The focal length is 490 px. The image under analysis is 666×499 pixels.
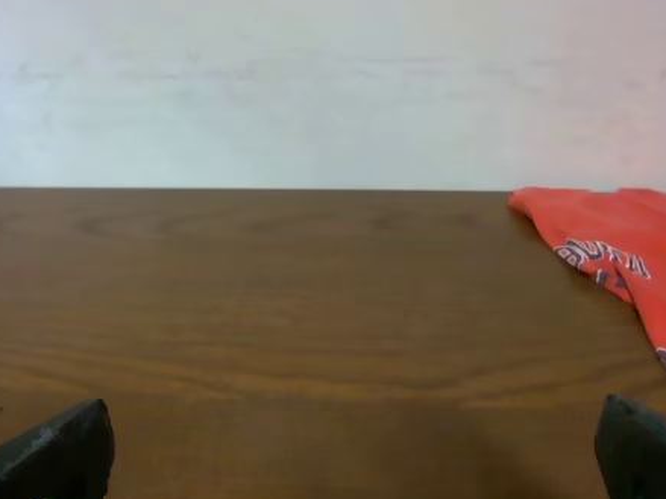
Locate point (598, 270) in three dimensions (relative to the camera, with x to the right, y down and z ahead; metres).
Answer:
(0.227, 0.018, 0.411)

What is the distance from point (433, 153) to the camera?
556 millimetres

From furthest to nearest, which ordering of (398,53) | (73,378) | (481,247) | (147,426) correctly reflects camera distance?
(398,53) → (481,247) → (73,378) → (147,426)

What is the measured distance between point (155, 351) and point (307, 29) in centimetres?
35.2

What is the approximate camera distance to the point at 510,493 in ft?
0.84

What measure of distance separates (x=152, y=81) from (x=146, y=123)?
0.165 feet

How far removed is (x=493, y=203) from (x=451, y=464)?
350 millimetres

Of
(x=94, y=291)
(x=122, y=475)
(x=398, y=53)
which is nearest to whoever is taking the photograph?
(x=122, y=475)

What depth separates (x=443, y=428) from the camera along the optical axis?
29.4 centimetres

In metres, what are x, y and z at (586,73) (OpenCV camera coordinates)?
(0.260, -0.180, 0.495)

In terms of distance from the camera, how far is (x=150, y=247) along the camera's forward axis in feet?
1.63

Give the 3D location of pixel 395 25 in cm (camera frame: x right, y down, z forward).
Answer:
(6.3, -22.8, 50.0)

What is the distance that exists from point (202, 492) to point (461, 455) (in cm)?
14.5

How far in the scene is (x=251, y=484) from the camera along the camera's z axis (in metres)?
0.27

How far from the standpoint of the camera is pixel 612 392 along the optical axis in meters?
0.31

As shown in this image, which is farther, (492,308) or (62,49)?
(62,49)

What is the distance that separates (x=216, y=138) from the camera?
0.58m

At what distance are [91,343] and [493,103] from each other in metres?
0.44

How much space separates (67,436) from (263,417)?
23.6 cm

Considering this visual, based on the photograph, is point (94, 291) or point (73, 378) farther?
point (94, 291)

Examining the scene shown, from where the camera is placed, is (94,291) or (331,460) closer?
(331,460)

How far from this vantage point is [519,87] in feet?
1.68

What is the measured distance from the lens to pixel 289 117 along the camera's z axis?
0.56m
